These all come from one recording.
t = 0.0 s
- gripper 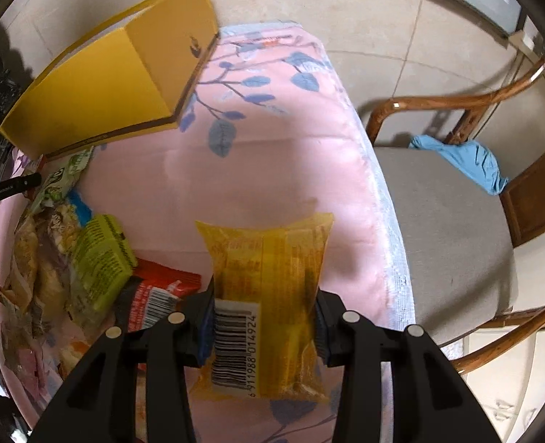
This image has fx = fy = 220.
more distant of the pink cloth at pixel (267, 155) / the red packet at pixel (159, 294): The pink cloth
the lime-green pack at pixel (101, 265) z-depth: 4.8 inches
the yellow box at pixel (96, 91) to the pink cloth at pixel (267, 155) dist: 6.8 inches
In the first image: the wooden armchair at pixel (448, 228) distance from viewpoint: 15.2 inches
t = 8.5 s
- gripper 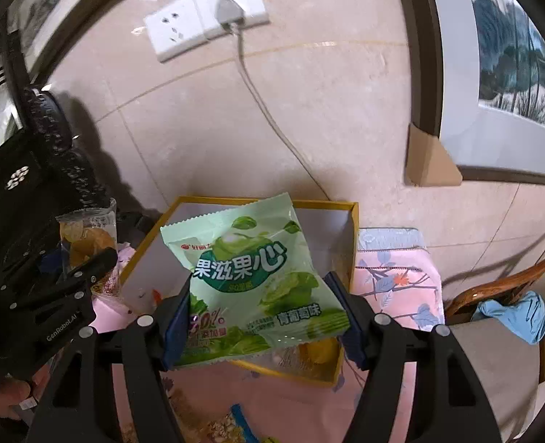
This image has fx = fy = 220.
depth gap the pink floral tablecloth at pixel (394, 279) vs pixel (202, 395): 3.1 inches
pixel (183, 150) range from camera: 14.1 inches
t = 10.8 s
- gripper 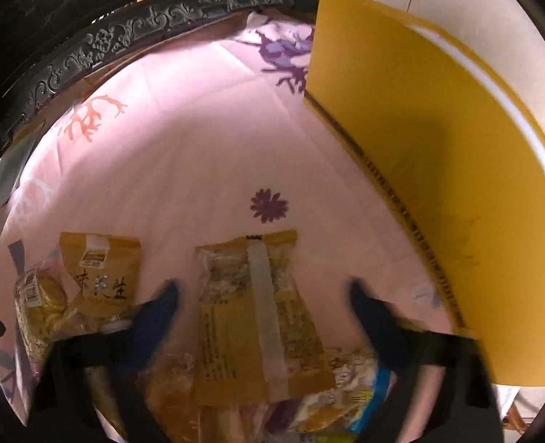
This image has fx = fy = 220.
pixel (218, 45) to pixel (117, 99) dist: 6.8 inches
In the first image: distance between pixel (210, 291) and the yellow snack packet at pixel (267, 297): 1.0 inches
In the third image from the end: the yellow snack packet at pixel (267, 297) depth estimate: 3.6 inches
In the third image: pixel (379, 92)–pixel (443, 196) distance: 3.0 inches
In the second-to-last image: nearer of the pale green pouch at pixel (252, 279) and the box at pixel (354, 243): The pale green pouch
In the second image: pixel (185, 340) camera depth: 3.2 inches
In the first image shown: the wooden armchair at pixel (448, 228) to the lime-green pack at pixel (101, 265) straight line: 22.8 inches
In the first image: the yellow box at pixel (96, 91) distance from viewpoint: 5.0 inches
